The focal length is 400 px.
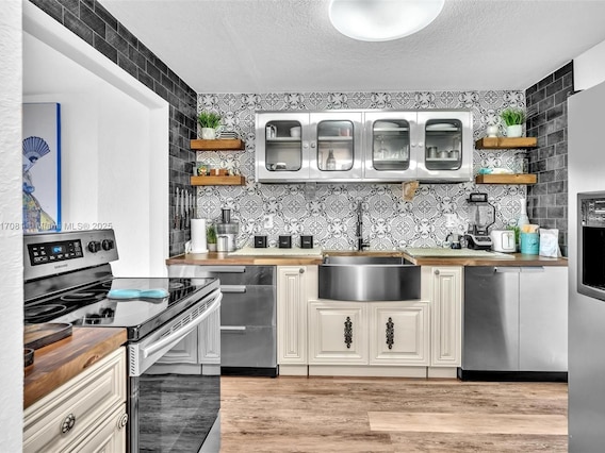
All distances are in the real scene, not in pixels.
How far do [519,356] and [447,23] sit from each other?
2.26 m

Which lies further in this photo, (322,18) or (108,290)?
(322,18)

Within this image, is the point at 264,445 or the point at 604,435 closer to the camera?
the point at 604,435

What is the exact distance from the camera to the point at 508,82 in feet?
10.6

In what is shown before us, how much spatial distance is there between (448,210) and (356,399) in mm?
1849

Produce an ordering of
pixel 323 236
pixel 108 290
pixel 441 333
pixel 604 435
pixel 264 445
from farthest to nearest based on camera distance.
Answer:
pixel 323 236 > pixel 441 333 > pixel 264 445 > pixel 108 290 > pixel 604 435

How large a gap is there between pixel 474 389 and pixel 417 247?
126 centimetres

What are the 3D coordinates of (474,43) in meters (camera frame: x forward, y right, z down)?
(2.51, 1.10, -1.17)

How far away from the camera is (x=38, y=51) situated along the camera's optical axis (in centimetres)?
223

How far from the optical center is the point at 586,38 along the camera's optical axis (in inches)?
96.1

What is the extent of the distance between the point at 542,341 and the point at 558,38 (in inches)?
79.6

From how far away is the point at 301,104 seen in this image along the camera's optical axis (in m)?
3.59

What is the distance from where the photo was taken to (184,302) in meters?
1.52

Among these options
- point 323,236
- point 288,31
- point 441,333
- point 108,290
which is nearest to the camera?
point 108,290

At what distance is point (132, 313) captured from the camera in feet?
4.32

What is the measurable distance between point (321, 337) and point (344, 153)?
4.81 feet

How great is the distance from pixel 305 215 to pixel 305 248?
1.02 ft

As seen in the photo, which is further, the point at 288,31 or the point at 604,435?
the point at 288,31

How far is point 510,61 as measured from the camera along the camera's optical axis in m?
2.80

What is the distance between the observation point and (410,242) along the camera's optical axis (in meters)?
3.52

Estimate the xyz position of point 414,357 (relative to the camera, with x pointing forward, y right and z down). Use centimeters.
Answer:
(286, 82, 95)

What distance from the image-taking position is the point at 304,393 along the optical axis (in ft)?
8.60

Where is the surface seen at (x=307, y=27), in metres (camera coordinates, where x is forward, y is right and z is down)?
(2.35, 0.03, -1.18)
